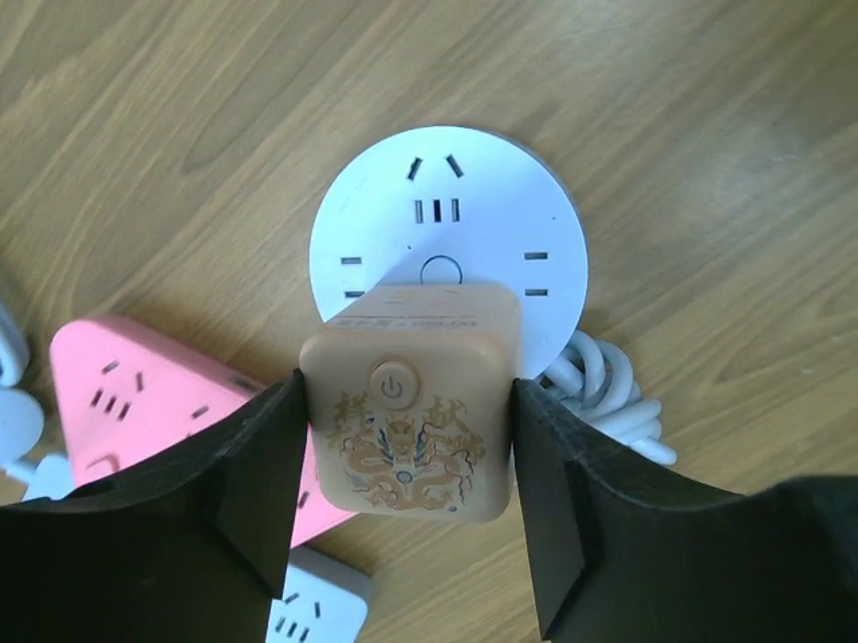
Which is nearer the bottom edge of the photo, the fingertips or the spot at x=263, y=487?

the spot at x=263, y=487

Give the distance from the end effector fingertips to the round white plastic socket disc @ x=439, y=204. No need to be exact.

7 cm

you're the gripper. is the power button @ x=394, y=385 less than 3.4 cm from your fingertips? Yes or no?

yes

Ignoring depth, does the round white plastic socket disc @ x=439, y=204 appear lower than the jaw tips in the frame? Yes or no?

no

